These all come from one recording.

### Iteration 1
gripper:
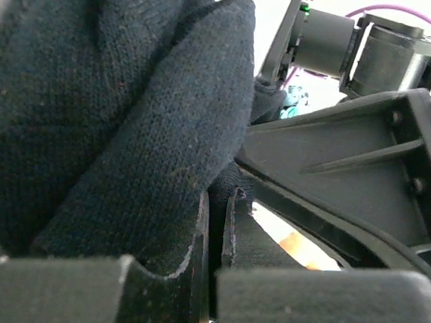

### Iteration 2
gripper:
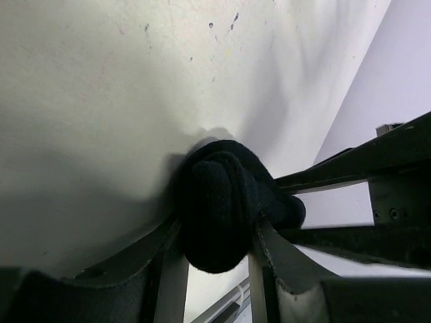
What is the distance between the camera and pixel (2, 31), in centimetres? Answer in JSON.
{"value_cm": 5.6}

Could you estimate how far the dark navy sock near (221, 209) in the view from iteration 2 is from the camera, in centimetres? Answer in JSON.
{"value_cm": 11.7}

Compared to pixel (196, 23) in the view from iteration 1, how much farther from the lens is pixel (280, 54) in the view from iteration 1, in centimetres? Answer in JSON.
{"value_cm": 21.5}

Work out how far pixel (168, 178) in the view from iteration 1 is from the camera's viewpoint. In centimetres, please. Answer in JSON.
{"value_cm": 9.8}

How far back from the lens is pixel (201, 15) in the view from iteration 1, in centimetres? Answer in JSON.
{"value_cm": 10.7}

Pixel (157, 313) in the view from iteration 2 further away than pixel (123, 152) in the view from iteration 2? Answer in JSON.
{"value": false}

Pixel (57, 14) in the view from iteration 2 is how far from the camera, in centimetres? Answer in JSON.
{"value_cm": 6.3}

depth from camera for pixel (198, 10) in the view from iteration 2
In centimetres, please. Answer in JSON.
{"value_cm": 9.9}

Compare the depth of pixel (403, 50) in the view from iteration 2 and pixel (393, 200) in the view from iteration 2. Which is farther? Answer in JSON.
{"value": "pixel (403, 50) in the view from iteration 2"}

